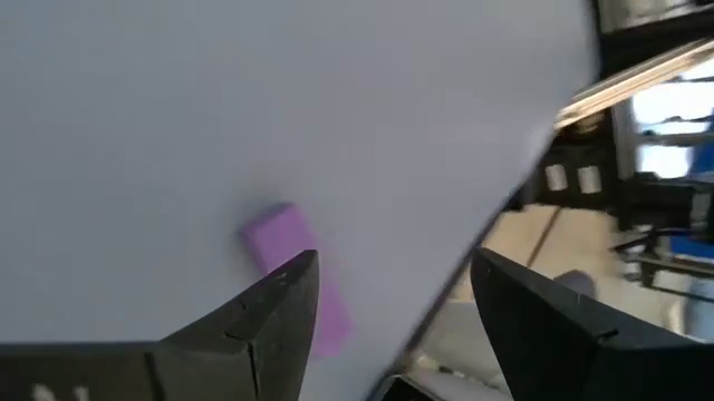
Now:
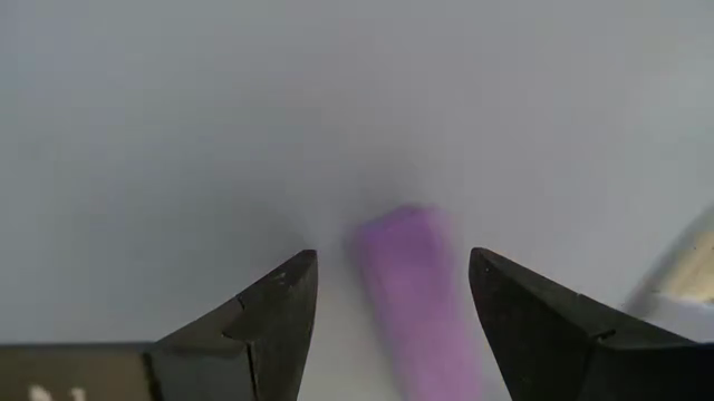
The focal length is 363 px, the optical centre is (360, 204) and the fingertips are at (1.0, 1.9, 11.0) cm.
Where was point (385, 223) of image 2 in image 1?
[272, 217]
